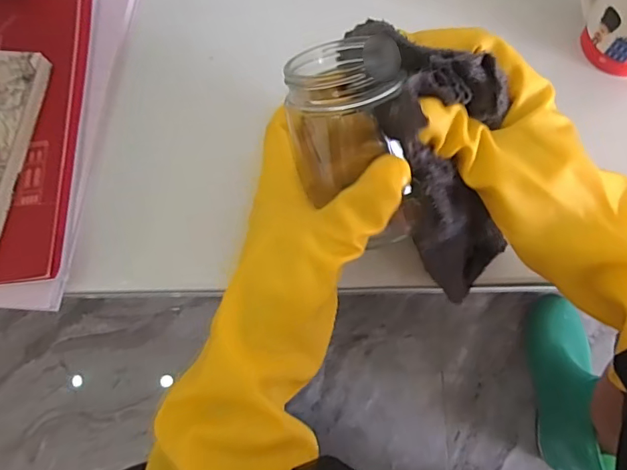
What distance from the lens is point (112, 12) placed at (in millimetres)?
453

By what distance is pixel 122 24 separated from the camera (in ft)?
1.477

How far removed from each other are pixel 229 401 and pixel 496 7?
0.421 meters

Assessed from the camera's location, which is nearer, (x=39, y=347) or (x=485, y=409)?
(x=485, y=409)

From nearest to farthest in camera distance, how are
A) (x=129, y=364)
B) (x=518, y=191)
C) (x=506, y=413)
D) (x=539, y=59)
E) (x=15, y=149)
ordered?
1. (x=518, y=191)
2. (x=15, y=149)
3. (x=539, y=59)
4. (x=506, y=413)
5. (x=129, y=364)

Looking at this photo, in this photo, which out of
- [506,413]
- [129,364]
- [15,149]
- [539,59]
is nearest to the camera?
[15,149]

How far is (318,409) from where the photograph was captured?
0.758 m

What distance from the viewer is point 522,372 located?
0.715 meters

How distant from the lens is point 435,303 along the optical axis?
0.753 metres

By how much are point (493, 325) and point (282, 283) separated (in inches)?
22.96

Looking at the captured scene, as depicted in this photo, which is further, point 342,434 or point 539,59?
point 342,434

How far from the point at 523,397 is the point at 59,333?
0.720 meters

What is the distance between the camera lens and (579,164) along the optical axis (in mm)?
225

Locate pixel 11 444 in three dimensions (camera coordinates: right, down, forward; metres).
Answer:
(-0.435, 0.303, 0.812)

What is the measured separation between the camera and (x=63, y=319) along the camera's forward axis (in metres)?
0.830

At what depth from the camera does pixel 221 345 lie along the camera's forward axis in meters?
0.251

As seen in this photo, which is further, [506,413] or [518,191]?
[506,413]

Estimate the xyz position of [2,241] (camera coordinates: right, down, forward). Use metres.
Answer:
(-0.235, 0.002, 0.408)

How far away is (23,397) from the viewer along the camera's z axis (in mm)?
819

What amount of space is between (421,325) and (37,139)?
22.17 inches

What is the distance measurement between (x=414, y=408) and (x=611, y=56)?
0.562 m

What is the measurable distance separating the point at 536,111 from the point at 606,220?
66 mm

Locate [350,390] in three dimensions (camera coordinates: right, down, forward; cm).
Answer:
(6.3, 23.1, 75.2)
